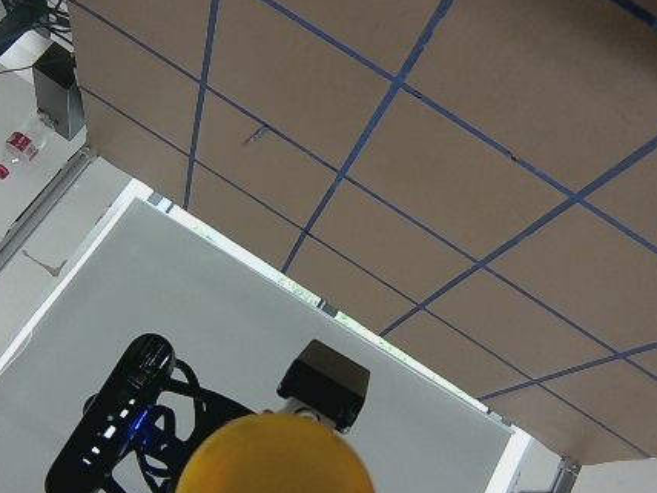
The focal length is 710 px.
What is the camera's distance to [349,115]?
907 millimetres

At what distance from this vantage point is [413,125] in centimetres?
86.5

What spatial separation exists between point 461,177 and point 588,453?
800 mm

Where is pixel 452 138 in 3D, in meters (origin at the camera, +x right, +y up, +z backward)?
(0.143, 0.125, -0.849)

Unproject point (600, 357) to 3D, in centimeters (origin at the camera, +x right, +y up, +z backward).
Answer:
(40.7, -16.6, -109.5)

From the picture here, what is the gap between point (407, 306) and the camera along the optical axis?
1.289m

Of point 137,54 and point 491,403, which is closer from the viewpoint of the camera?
point 137,54

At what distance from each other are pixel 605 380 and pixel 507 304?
8.07 inches

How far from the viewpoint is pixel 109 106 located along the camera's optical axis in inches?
47.46

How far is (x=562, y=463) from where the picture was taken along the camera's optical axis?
1.571 metres

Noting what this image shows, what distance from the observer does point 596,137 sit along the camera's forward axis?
73.9cm

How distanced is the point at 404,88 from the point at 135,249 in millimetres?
1709

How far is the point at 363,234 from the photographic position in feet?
3.770

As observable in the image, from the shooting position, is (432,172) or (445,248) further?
(445,248)

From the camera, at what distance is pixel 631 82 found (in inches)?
26.13

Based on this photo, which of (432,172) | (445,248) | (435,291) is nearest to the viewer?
(432,172)

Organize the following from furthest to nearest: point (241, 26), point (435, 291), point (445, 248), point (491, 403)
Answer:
point (491, 403) → point (435, 291) → point (445, 248) → point (241, 26)

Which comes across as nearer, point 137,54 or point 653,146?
point 653,146

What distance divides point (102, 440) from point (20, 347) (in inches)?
81.87

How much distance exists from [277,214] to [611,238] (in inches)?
22.41

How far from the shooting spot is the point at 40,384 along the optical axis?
216.5cm

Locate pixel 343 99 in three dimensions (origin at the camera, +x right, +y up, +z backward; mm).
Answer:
(17, 181, -887)

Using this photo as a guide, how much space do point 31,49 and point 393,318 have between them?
849 millimetres
